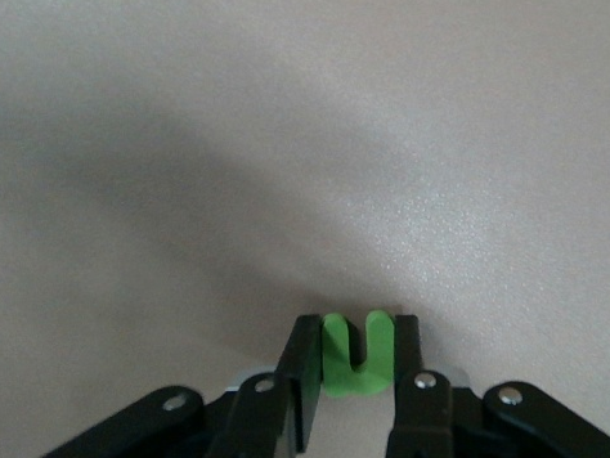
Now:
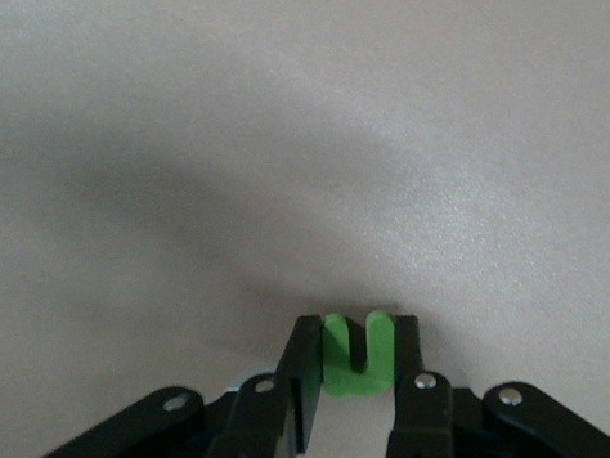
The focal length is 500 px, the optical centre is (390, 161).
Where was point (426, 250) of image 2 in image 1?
[439, 265]
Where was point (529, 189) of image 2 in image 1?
[547, 214]
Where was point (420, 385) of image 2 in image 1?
on the gripper
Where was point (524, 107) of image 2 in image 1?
[549, 131]
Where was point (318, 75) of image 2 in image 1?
[348, 77]
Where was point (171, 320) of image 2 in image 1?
[173, 314]
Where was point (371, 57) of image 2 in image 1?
[403, 64]
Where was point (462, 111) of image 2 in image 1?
[488, 128]
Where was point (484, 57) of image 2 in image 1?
[515, 76]
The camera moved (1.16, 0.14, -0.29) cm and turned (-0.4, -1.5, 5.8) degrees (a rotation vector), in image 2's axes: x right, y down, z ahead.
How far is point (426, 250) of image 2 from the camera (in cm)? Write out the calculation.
In image 1: (439, 265)
Lens distortion: small
Without the rotation = (439, 265) rotated by (0.4, 1.5, -5.8) degrees = (462, 256)
Parallax in x = 462 − 426 = 36 px
Pixels from centre = 462 − 390 = 72 px
Depth = (focal length × move right − pixels from centre × move ahead) / parallax = (500 × 1.16 − 72 × (-0.29)) / 36 = (580 − (-20.88)) / 36 = 600.88 / 36 = 16.7 cm
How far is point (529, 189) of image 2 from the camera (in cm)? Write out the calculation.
In image 1: (547, 214)
Lens distortion: small
Without the rotation = (547, 214) rotated by (0.4, 1.5, -5.8) degrees = (566, 194)
Parallax in x = 566 − 529 = 37 px
Pixels from centre = 566 − 390 = 176 px
Depth = (focal length × move right − pixels from centre × move ahead) / parallax = (500 × 1.16 − 176 × (-0.29)) / 37 = (580 − (-51.04)) / 37 = 631.04 / 37 = 17.1 cm
